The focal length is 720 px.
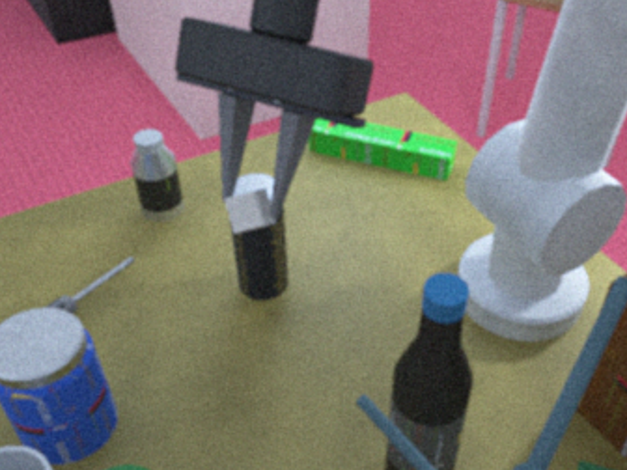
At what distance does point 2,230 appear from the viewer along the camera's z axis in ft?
2.86

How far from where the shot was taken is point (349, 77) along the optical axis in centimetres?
44.6

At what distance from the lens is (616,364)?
23.10 inches

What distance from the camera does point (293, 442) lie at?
2.127ft

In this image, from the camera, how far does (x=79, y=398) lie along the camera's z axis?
0.60m

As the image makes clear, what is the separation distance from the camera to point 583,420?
652mm

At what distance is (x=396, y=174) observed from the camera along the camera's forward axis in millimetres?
940

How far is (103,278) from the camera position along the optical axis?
790 mm
